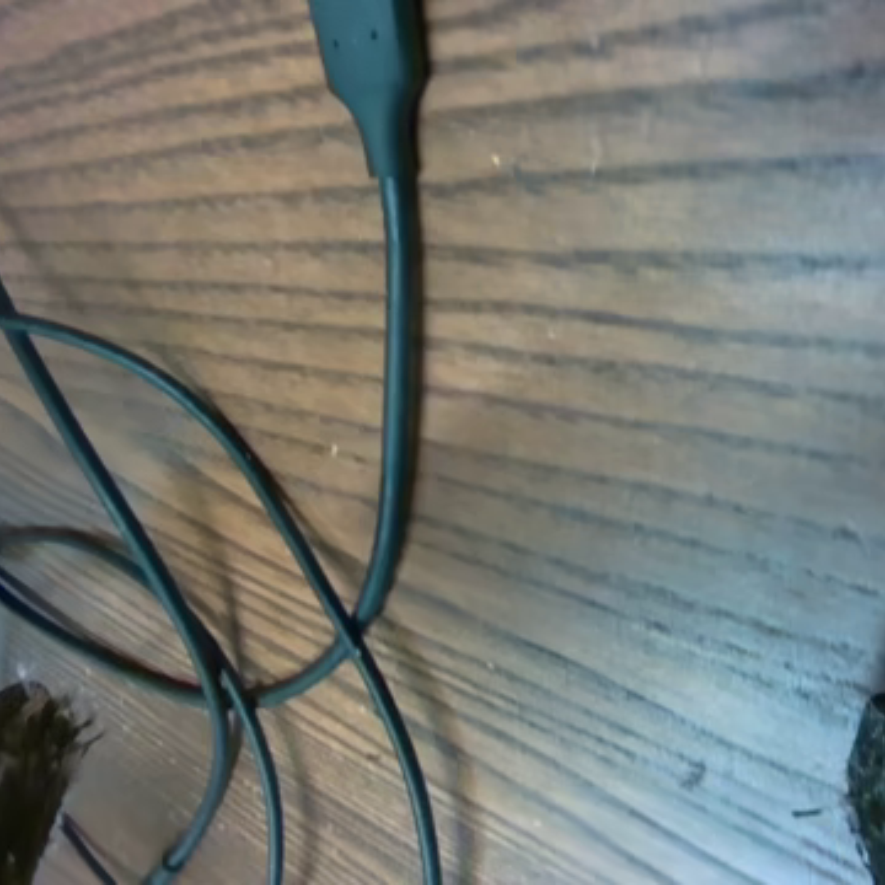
In the tool frame, the plug at (374,47) is offset from the fingertips by 0.5 inches left, 2.9 inches up and 1.8 inches forward.
